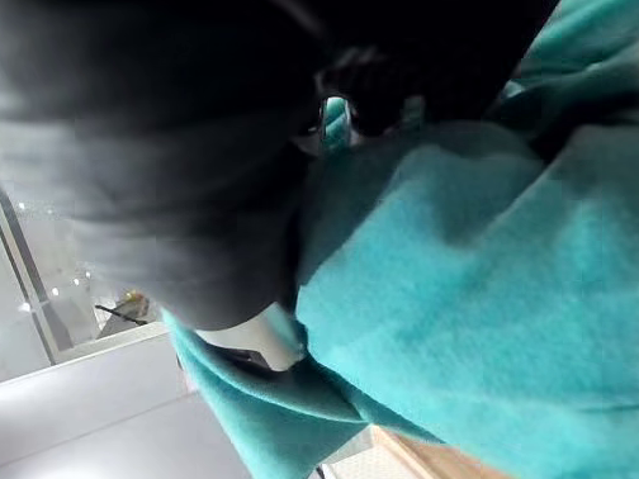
Query: Please report the distance between the lens and the point at (391, 330). No need to be exact.
Result: 76 millimeters.
Query: How far back from the lens is the point at (483, 180)? No need to be exact.
Result: 73 millimeters.
Query: Depth estimate for the point at (143, 269), please. No need to be exact.
Result: 69 millimeters.
Query: What is the true 3D distance from the point at (198, 103) to the point at (602, 478)? No need to be exact.
Result: 98 millimeters.
Query: quick check: the point at (198, 103) or the point at (479, 427) closer to cam?
Result: The point at (198, 103).
Query: please estimate depth for the point at (326, 332)
No need to be exact.
Result: 82 millimeters.
